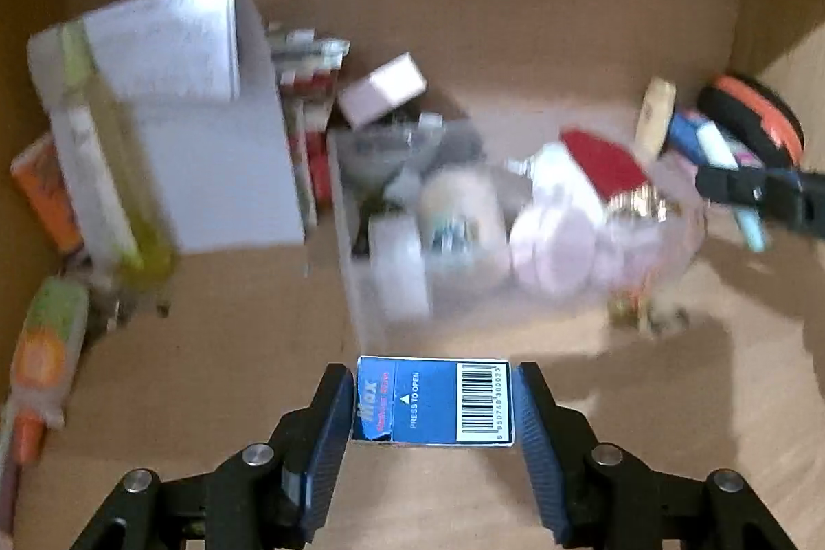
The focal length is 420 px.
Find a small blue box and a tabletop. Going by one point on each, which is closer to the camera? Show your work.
Small blue box: pixel (434, 401), depth ~ 11.5 cm
Tabletop: pixel (489, 539), depth ~ 17.2 cm
Comparison: 11.5 < 17.2
Answer: small blue box
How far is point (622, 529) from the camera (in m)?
0.055
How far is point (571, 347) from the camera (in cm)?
26.1
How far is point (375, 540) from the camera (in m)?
0.171
